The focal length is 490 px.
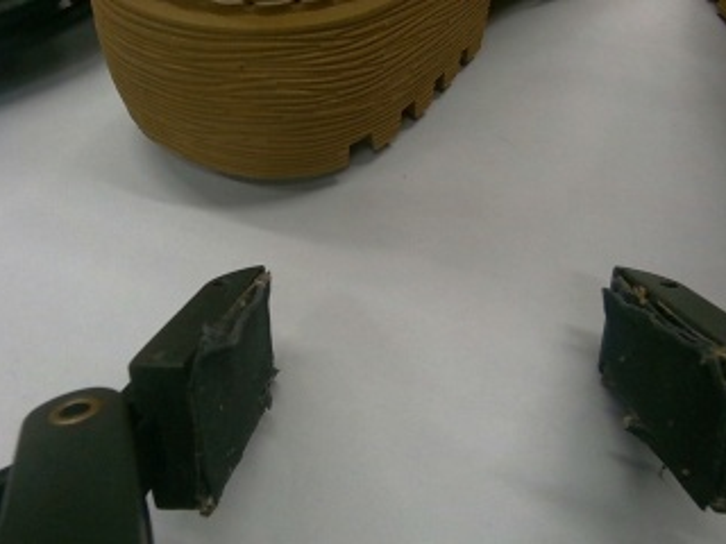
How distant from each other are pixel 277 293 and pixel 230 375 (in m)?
0.05

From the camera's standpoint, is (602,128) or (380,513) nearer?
(380,513)

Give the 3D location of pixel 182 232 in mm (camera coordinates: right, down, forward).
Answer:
(-46, -10, 130)

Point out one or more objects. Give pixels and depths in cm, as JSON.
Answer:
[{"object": "ribbed boot sole", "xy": [289, 78], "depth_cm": 10.8}]

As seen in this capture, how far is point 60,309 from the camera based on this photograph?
0.389ft

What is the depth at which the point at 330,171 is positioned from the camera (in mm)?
131

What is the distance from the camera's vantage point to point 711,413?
61mm

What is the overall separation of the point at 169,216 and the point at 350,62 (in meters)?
0.06

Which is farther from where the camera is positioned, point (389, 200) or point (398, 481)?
point (389, 200)

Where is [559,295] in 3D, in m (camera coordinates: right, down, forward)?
(0.046, 0.006, 0.114)

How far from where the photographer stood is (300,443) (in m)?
0.10

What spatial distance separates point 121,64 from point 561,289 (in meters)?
0.12

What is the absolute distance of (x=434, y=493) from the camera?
3.60 inches

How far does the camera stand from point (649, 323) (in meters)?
0.07

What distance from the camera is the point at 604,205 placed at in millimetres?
128

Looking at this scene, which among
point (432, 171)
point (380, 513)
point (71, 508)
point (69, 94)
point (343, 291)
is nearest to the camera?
point (71, 508)

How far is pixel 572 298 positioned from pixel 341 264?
5.6 cm

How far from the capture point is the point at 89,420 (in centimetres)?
6.0
